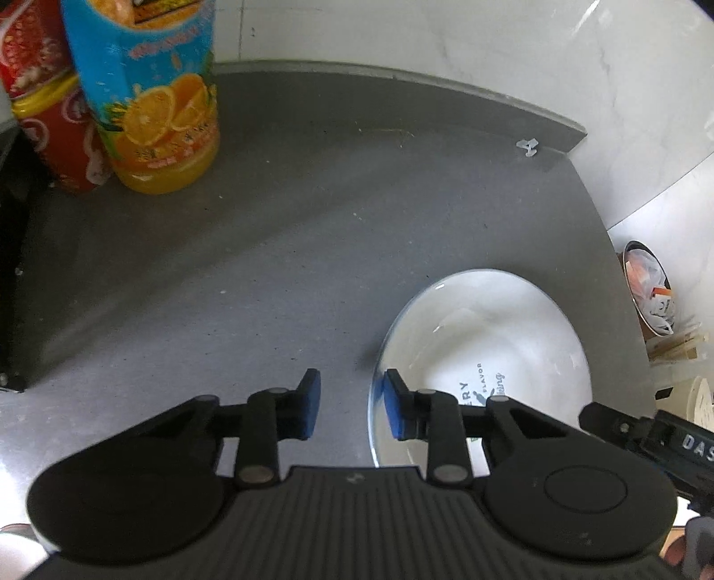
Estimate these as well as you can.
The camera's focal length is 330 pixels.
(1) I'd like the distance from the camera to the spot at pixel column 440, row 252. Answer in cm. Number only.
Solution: 23.5
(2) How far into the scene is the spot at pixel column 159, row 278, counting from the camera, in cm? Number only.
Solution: 17.8
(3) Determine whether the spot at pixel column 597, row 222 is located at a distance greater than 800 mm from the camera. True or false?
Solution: False
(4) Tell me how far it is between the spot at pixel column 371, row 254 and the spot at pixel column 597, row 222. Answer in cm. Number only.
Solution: 31.1
